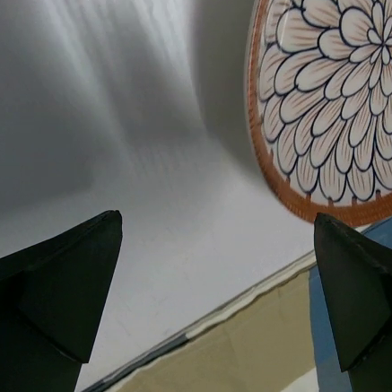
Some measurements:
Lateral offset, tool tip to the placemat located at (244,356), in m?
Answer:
0.019 m right
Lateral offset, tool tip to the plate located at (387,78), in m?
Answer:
0.100 m right
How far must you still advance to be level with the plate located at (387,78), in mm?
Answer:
98 mm
